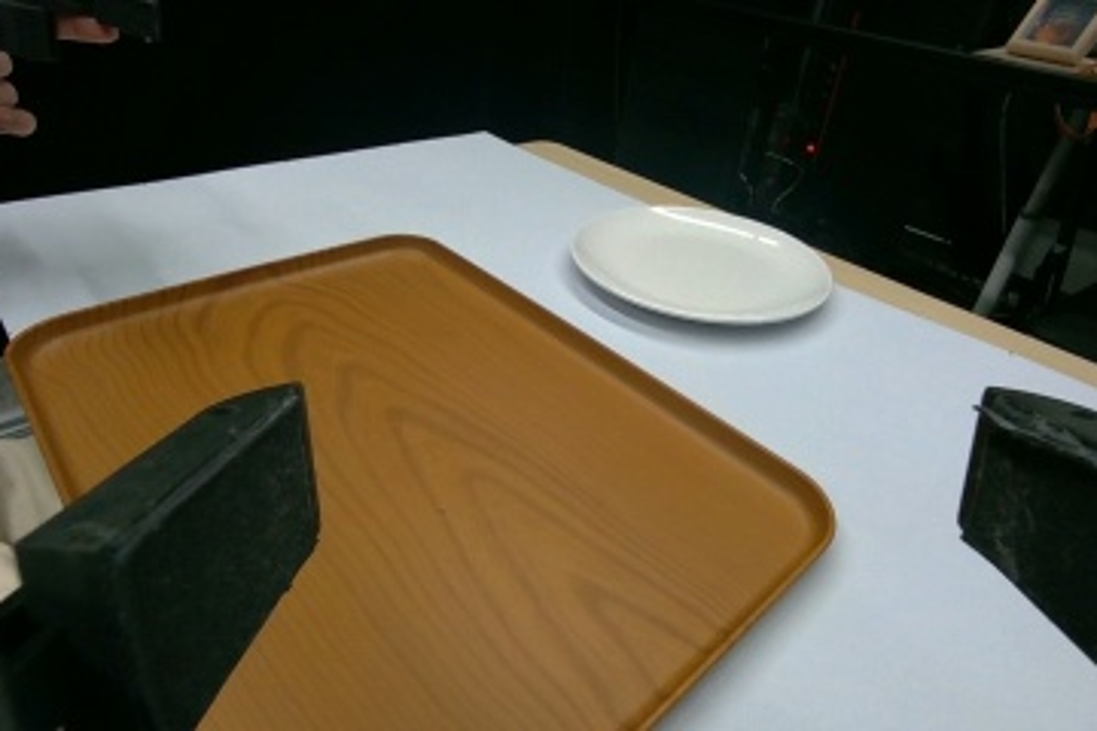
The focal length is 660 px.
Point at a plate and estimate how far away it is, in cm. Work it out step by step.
Position in the image: (702, 266)
Edge pixels: (577, 264), (824, 264)
Apparent span = 824 − 577 = 247 px
Real span ≈ 19.7 cm
Depth = focal length × real span ÷ apparent span = 660 × 19.7 ÷ 247 = 52.6 cm
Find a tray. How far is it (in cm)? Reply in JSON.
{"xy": [571, 531], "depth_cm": 29.2}
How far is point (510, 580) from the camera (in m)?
0.268
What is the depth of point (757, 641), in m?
0.258
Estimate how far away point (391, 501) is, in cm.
29.8
